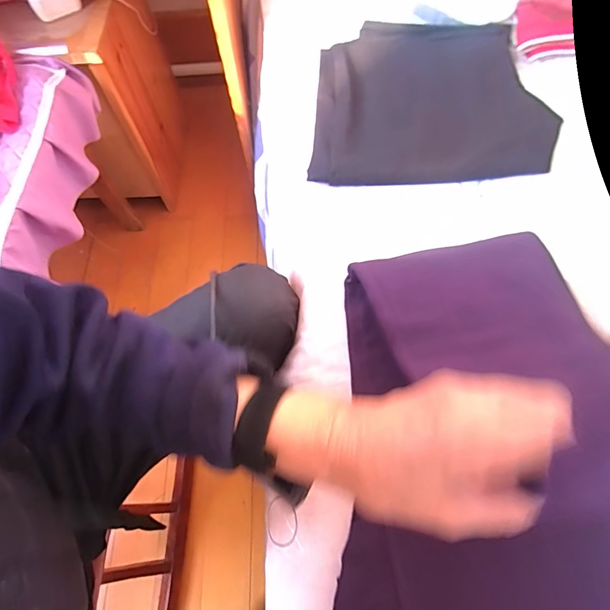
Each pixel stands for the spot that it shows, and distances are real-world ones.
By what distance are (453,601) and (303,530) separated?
0.436 ft

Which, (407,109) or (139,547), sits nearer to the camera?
(407,109)

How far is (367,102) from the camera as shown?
1.688ft

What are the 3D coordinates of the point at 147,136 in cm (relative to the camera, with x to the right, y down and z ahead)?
(-37.1, -39.6, 90.5)

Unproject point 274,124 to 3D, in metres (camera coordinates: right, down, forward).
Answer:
(-0.066, -0.385, 0.823)

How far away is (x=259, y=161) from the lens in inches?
34.05

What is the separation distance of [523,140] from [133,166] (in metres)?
0.810

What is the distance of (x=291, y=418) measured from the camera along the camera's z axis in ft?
0.803

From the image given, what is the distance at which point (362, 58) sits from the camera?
1.782 feet

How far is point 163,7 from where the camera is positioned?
109.2 centimetres

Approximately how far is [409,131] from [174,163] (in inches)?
31.21

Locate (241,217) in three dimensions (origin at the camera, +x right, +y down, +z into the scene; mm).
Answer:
(-172, -236, 1042)

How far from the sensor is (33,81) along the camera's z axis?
2.085 ft

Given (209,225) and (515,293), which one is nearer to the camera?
(515,293)

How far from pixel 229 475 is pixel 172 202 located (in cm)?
71.7

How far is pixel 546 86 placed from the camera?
56.9 centimetres

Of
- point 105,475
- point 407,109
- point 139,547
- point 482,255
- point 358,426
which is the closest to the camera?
point 358,426

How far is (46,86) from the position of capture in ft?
2.066

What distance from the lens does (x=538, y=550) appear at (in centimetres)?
32.1

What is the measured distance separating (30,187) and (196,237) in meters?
0.487

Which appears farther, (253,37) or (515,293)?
(253,37)

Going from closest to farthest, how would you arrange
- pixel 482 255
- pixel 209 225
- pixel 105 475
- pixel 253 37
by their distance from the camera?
pixel 482 255 < pixel 105 475 < pixel 253 37 < pixel 209 225

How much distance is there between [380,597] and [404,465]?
183 millimetres
